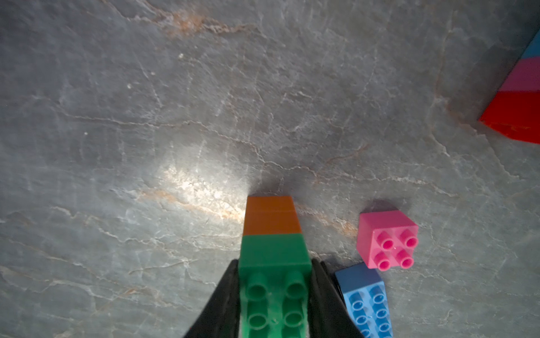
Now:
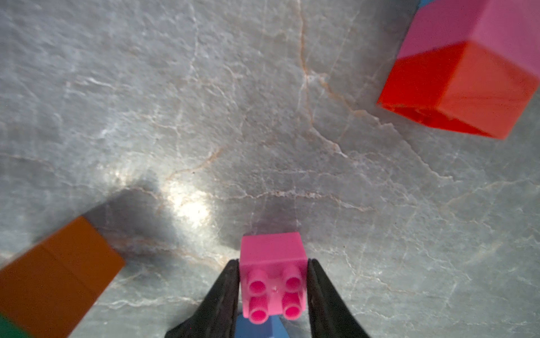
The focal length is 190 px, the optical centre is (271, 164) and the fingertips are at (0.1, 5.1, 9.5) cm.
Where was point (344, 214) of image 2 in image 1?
[437, 198]
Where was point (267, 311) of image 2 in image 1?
[389, 262]
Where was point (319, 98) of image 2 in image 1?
[441, 114]
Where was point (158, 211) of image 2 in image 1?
[314, 185]
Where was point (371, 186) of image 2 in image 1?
[460, 179]
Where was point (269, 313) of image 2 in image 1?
[390, 264]
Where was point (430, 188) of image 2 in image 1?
[501, 184]
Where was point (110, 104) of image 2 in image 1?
[307, 109]
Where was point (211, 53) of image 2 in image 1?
[379, 80]
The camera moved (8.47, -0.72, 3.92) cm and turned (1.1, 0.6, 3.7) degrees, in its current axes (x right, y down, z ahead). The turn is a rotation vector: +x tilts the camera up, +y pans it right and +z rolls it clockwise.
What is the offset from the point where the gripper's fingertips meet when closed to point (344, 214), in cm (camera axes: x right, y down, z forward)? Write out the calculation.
In image 1: (437, 198)
Lens distortion: small
With the camera's turn undone = (437, 198) rotated by (-1.1, -0.6, -3.7) degrees = (436, 191)
Shift in x = 436 - 344 = 92 px
Pixels from centre = 436 - 271 = 165 px
Depth = (focal length * move right - pixels from centre * move ahead) / shift = (190 * 8.47 - 165 * 3.92) / 92 = (1609.3 - 646.8) / 92 = 962.5 / 92 = 10.5 cm
Right of the camera ≈ 4.0 cm
Down from the camera ≈ 2.6 cm
Offset = (right, down, depth) - fingertips = (4.0, 2.6, 10.5) - (0.1, 5.1, 9.5) = (3.9, -2.5, 1.0) cm
If I closed now, would that point be between the fingertips? no
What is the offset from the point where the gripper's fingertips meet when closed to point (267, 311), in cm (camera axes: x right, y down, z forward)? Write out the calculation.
In image 1: (389, 262)
Lens distortion: small
With the camera's turn undone = (389, 262) rotated by (-1.1, -0.6, -3.7) degrees = (394, 258)
Shift in x = 394 - 267 = 127 px
Pixels from centre = 394 - 271 = 123 px
Depth = (focal length * move right - pixels from centre * move ahead) / shift = (190 * 8.47 - 123 * 3.92) / 127 = (1609.3 - 482.16) / 127 = 1127.14 / 127 = 8.9 cm
Right of the camera ≈ -0.2 cm
Down from the camera ≈ 6.5 cm
Offset = (right, down, depth) - fingertips = (-0.2, 6.5, 8.9) - (0.1, 5.1, 9.5) = (-0.3, 1.4, -0.6) cm
If I closed now, would that point be between the fingertips? yes
